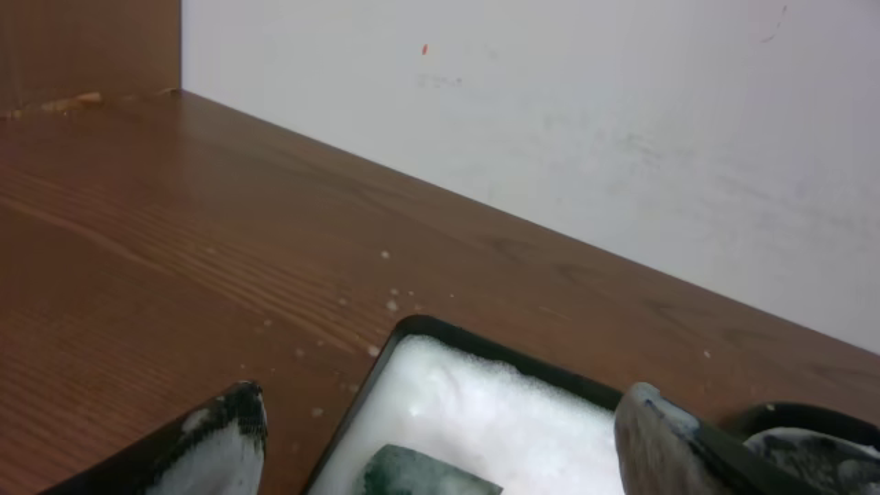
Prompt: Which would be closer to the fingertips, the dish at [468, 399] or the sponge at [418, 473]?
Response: the sponge

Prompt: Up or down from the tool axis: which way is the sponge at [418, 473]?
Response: down

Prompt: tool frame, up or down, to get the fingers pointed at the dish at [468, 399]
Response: down

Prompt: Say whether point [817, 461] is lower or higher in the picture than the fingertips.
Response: lower

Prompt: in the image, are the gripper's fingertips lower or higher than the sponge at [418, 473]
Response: higher

